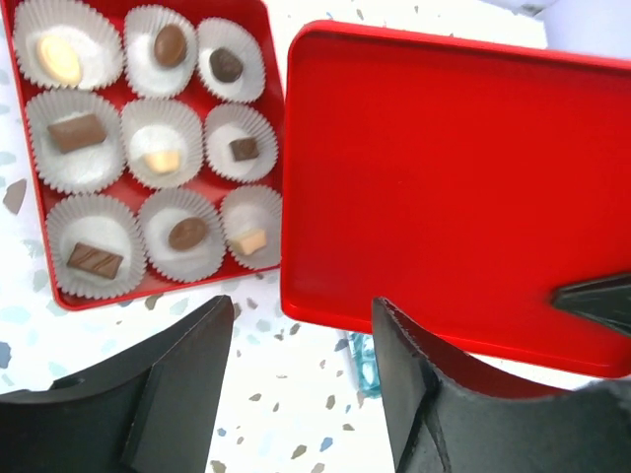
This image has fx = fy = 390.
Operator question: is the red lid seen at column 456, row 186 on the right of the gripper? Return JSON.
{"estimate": true}
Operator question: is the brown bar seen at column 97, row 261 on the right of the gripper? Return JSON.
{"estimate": false}
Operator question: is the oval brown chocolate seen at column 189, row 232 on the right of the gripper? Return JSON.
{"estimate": false}
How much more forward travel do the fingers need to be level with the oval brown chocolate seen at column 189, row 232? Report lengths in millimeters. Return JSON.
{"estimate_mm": 146}
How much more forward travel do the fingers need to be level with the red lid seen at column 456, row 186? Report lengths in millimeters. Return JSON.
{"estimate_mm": 68}
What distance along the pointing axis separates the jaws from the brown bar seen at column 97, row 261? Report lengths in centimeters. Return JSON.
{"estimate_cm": 10.6}
